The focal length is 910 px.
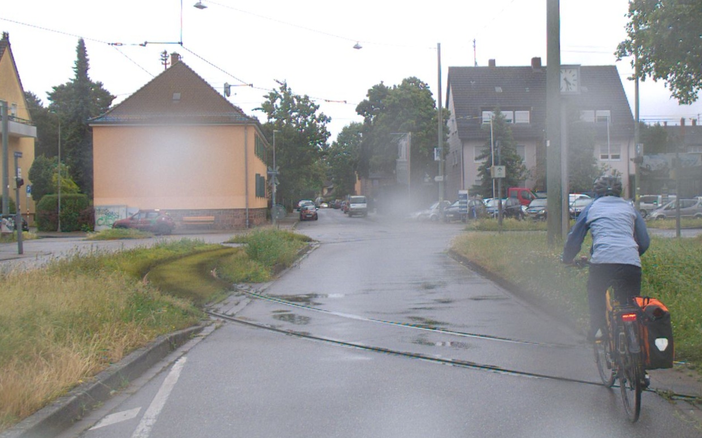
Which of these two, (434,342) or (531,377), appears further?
(434,342)

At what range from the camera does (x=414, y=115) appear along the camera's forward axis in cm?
7773

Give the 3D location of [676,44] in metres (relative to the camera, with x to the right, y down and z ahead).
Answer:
(10.43, -5.33, 28.62)

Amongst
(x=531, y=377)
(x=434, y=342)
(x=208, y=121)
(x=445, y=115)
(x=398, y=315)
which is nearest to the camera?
(x=531, y=377)

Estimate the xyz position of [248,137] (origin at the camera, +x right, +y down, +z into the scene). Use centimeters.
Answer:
(-671, -515, 6047)

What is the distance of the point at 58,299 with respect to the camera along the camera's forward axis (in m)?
9.57

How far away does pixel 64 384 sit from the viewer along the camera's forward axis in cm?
696

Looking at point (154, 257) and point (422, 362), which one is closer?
point (422, 362)

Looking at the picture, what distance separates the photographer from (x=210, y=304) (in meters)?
14.1

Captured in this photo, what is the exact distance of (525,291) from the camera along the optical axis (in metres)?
14.6

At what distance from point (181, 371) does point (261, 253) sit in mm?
11652

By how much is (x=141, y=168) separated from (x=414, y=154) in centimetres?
2558

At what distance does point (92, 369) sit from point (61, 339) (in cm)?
64

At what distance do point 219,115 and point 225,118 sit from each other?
48 cm

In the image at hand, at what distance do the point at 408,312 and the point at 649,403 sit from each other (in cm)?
703

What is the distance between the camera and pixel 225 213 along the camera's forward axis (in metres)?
60.6

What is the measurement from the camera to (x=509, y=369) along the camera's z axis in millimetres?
8196

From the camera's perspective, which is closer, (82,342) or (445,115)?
(82,342)

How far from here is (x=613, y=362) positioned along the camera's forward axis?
6167 mm

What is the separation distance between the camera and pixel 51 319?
8668 mm

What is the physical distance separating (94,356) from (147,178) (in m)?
53.6

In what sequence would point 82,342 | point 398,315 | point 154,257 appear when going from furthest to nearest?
1. point 154,257
2. point 398,315
3. point 82,342

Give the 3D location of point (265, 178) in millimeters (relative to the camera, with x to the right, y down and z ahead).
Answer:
(-7013, -3227, 75264)
